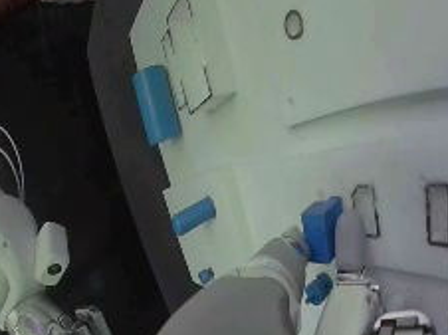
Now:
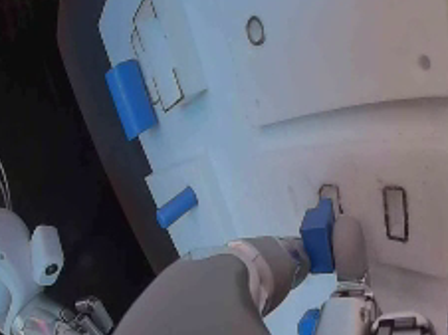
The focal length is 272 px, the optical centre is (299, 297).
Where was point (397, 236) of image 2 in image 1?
[439, 241]
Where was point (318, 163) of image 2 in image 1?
[353, 163]
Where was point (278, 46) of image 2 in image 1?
[316, 40]
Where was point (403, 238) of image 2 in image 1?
[446, 243]
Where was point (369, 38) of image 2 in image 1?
[415, 26]
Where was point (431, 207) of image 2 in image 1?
out of view
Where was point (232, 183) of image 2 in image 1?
[255, 193]
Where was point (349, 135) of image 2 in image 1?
[389, 132]
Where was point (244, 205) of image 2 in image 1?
[267, 217]
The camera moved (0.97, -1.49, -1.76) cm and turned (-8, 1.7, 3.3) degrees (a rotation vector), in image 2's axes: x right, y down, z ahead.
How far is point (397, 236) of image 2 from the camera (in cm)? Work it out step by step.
In image 1: (439, 241)
Lens distortion: too large to triangulate
Estimated depth ≈ 12.8 cm
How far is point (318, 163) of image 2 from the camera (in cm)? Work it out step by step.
In image 1: (353, 163)
Lens distortion: too large to triangulate
Estimated depth ≈ 13.5 cm
